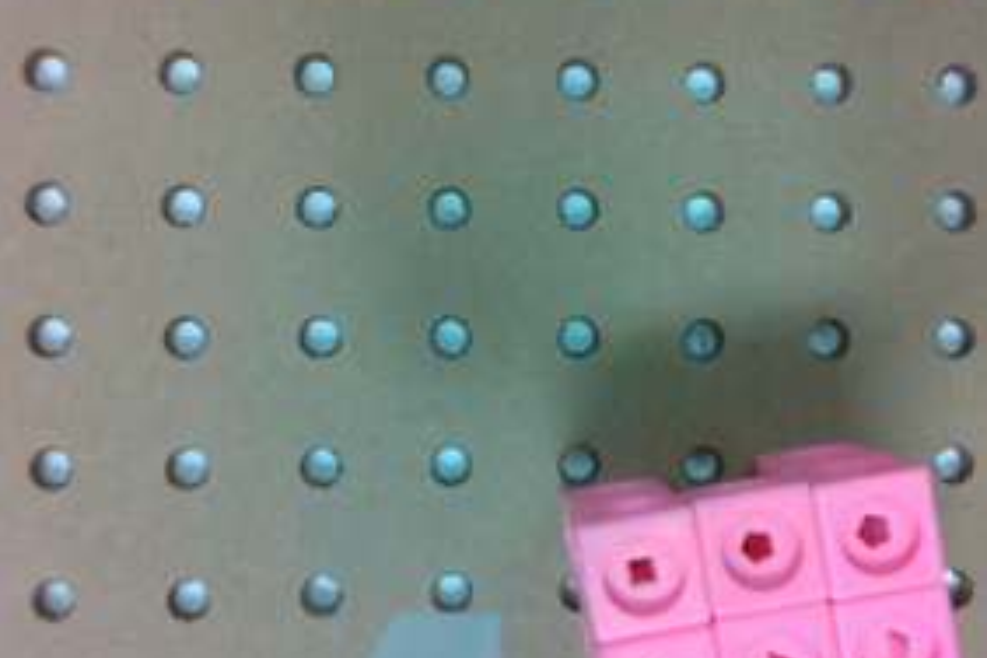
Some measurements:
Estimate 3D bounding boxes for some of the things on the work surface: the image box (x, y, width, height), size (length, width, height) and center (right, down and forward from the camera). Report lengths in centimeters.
1. pink plastic block: [564, 480, 146, 164]; [2.1, 2.1, 4.0]; [2.3, 3.9, 19.1] cm

